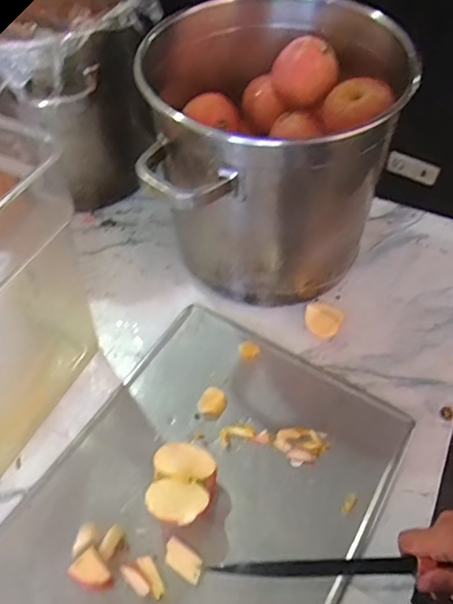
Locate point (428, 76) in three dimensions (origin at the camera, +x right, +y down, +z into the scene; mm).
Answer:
(466, -520, 1172)

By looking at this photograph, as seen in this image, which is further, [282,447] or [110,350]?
[110,350]

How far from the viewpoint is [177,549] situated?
1.734 ft

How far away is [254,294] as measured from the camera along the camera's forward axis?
0.66 metres

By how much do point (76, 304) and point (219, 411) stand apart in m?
0.23

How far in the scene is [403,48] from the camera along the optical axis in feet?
1.79

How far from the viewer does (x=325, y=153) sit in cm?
55.5

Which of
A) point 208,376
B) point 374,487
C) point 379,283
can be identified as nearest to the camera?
point 374,487

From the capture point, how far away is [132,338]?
70.3 centimetres

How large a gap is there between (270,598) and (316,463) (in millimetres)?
145

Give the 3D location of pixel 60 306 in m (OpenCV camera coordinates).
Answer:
(-0.213, 0.006, 0.653)

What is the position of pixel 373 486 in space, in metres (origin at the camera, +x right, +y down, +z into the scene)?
(0.162, 0.204, 0.568)

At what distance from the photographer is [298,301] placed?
72.7 centimetres

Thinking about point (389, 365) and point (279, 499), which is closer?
point (279, 499)

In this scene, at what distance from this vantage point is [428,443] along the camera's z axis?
0.60 metres

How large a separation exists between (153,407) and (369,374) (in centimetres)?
27.6

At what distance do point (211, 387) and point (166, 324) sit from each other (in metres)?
0.13

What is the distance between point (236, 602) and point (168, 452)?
15.9 cm

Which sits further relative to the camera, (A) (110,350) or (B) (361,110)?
(A) (110,350)

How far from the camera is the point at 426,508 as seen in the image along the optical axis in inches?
22.05

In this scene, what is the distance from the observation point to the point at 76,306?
0.66 meters

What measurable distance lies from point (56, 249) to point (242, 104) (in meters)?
0.33

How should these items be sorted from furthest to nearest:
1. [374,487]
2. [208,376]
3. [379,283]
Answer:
[379,283] > [208,376] > [374,487]
